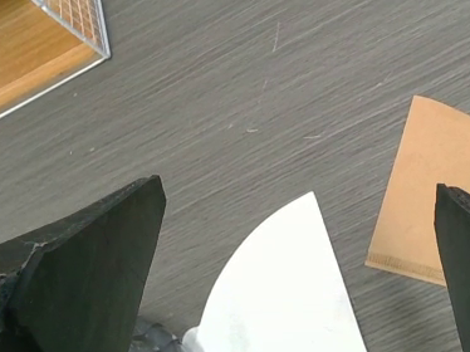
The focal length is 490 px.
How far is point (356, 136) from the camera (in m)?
0.338
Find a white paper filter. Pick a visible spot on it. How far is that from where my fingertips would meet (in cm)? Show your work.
Where the fingertips would meet: at (295, 197), depth: about 14.9 cm
White paper filter: at (275, 340), depth: about 30.1 cm
Ahead = object depth - fingertip depth = 30.1 - 14.9 = 15.2 cm
Right of the fingertips: about -1.5 cm
Down from the fingertips: about 10.6 cm
Distance = sqrt(ahead^2 + right^2 + down^2) = sqrt(15.2^2 + (-1.5)^2 + 10.6^2) = 18.6 cm
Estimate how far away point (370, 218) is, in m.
0.313
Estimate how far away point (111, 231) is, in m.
0.113
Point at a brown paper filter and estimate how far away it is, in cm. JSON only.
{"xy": [446, 147], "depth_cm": 31.6}
